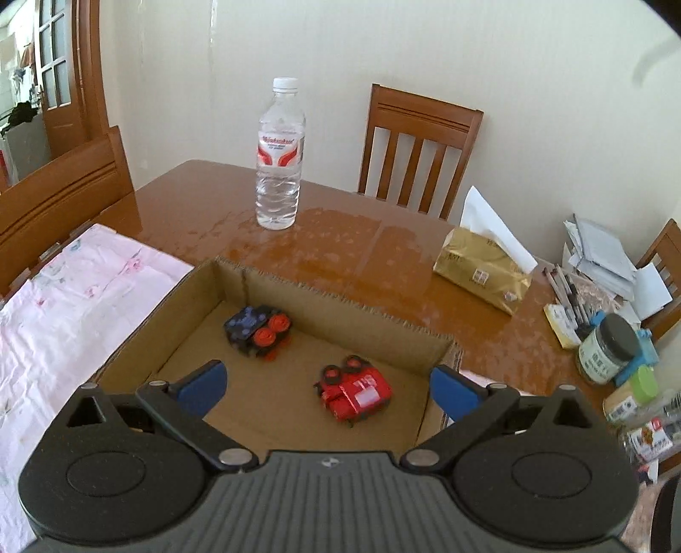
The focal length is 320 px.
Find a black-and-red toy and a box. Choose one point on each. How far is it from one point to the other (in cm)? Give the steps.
Black-and-red toy: pixel (256, 331), depth ≈ 28.1 cm
Box: pixel (270, 408), depth ≈ 25.9 cm
Difference in the image plane ≈ 6.7 cm
Depth difference = 28.1 − 25.9 = 2.2 cm
Distance = √(difference in the image plane² + depth difference²) = √(6.7² + 2.2²) = 7.1 cm
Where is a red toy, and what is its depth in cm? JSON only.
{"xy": [353, 390], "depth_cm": 24.5}
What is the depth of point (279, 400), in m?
0.265
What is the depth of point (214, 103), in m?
1.171
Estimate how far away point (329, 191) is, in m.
0.559
